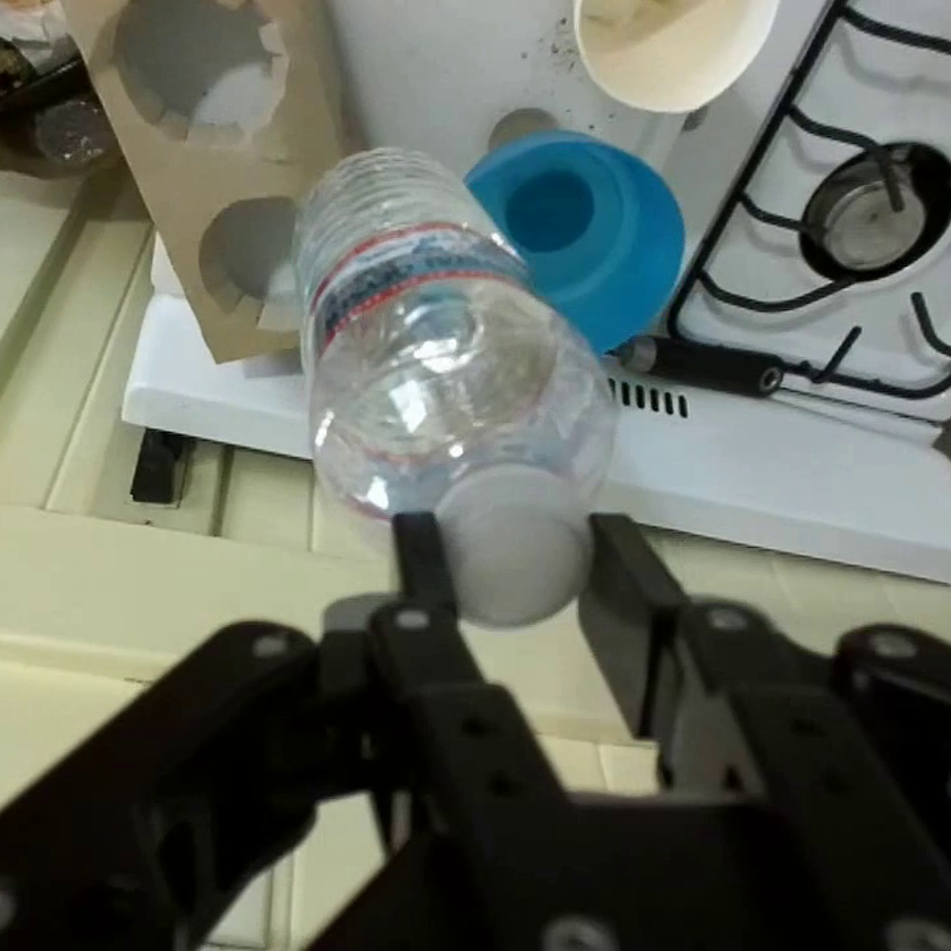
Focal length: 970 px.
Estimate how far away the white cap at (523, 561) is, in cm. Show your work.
Physical size ≈ 2.7 cm
Opposite edges: (499, 465), (539, 620)
Size in the image = sqrt((539 - 499)^2 + (620 - 465)^2) = 160 px
Depth = focal length * physical size / size in the image = 970 * 2.7 / 160 = 16.4 cm
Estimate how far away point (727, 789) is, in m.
0.103
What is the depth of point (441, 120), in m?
0.556
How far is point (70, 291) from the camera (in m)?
0.796
